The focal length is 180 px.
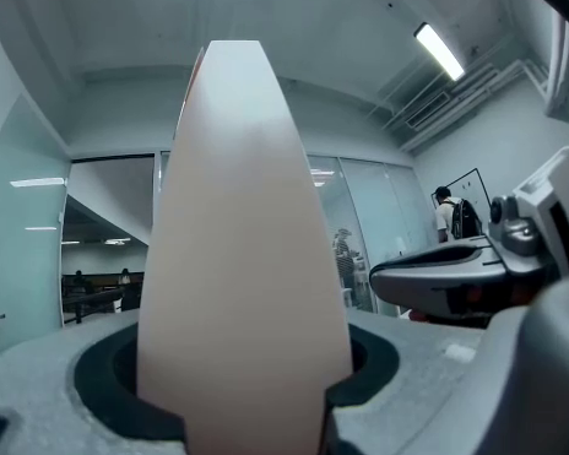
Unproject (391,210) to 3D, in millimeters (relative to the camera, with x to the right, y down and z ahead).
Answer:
(1549, -224, 2586)

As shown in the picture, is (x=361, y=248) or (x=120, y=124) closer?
(x=120, y=124)

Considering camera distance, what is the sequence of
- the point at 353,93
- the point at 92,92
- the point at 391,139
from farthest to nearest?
the point at 391,139 > the point at 353,93 > the point at 92,92

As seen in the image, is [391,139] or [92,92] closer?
[92,92]

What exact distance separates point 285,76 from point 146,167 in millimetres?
2017

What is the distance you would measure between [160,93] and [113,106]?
54.8 cm

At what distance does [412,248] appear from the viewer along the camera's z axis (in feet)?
8.596

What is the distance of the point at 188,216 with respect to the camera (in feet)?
0.250

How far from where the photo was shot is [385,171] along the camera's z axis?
2784 mm

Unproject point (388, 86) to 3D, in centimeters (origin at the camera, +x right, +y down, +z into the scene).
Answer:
(178.4, -218.6, 243.2)

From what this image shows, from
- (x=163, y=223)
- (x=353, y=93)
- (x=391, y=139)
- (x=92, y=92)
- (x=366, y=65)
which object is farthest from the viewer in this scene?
(x=391, y=139)

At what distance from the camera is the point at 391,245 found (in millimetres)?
2394

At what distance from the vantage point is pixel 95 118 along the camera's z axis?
1.080m

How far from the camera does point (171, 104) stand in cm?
149.4

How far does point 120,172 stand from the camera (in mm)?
1335

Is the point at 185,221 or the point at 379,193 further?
the point at 379,193

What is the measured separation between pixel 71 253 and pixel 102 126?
1889 mm

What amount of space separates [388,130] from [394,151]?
52.2 cm

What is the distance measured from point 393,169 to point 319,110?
5.049 ft

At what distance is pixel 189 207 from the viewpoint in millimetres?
78

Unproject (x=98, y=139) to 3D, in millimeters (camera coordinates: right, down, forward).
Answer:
(-1729, -840, 1089)

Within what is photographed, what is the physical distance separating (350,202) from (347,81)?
5.945ft

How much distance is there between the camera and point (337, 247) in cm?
199.3
